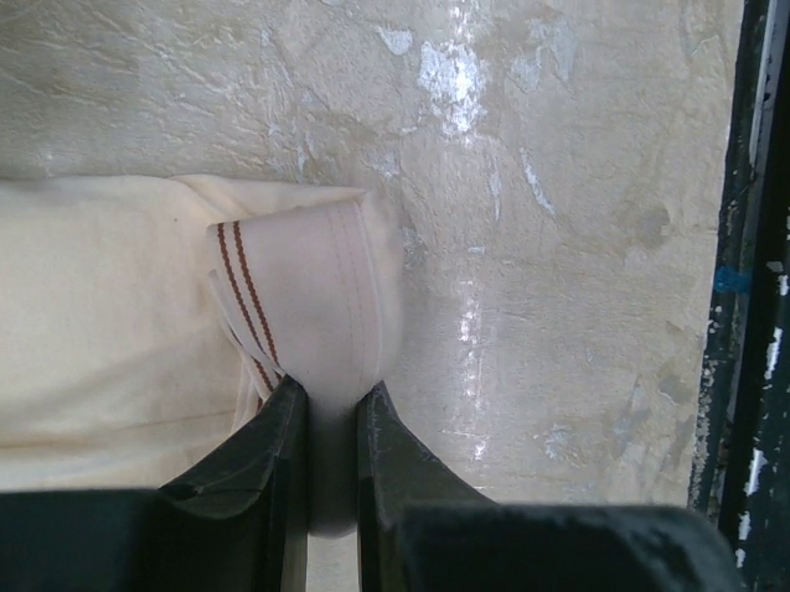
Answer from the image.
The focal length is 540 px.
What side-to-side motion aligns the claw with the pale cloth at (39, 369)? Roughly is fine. 8 cm to the left, roughly.
